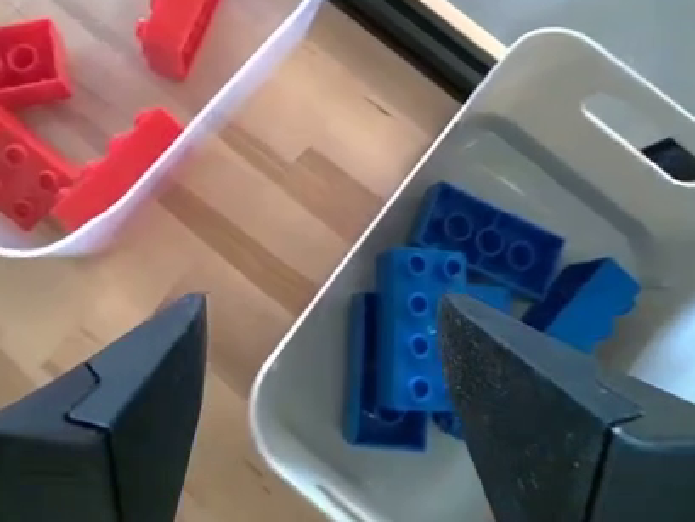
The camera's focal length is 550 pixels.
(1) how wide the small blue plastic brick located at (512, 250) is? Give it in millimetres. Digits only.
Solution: 31
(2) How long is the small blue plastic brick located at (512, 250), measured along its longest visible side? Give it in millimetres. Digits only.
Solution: 67
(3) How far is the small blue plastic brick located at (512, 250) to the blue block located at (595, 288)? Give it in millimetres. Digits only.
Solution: 37
